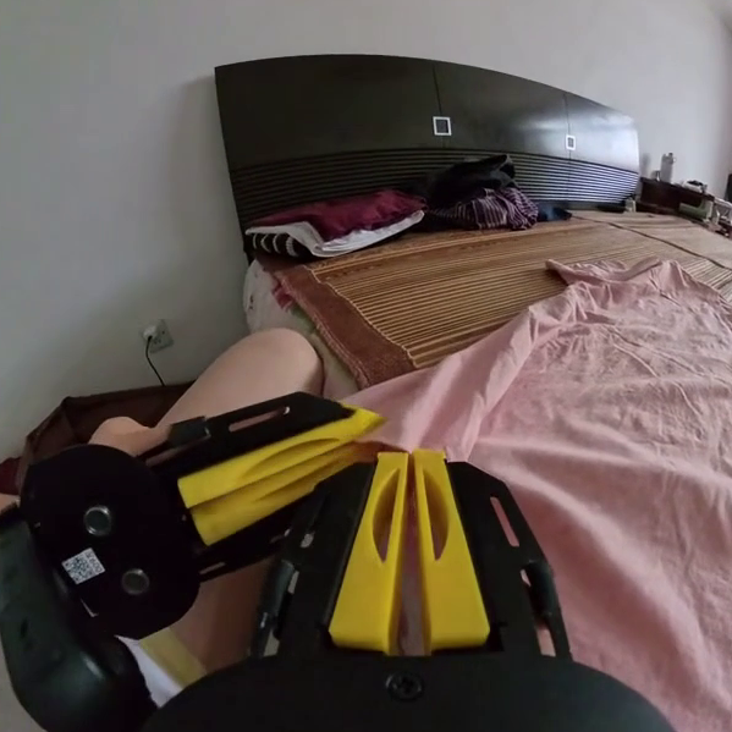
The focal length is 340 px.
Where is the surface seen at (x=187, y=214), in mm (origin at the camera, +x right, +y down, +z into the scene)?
(-875, -747, 1507)

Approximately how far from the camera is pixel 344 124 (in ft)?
4.796

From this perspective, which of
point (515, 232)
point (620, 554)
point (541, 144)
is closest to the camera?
point (620, 554)

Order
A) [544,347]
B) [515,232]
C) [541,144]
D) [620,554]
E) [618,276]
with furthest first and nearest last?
[541,144]
[515,232]
[618,276]
[544,347]
[620,554]

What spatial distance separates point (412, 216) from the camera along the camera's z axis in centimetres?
117.7

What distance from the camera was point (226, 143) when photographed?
1.351m

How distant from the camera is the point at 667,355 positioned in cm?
43.4

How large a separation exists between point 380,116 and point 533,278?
50.72 inches

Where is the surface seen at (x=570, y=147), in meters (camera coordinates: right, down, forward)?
(1.345, -1.585, 1.894)

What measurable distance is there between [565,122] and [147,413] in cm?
320.5

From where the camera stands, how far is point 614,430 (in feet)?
1.050

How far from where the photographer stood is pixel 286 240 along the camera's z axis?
44.55 inches

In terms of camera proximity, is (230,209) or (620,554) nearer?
(620,554)

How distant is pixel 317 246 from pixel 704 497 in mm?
1065

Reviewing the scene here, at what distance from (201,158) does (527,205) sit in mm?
1493

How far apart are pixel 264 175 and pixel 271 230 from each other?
0.477 m

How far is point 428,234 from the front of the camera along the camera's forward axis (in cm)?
124.1

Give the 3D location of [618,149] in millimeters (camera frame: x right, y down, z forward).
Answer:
(1963, -1866, 2050)

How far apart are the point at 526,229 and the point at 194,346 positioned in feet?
5.766

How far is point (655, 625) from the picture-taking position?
14.9 cm

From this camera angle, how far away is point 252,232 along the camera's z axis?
1.380 m

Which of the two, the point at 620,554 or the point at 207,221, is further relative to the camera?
the point at 207,221

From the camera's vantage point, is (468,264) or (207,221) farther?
(207,221)
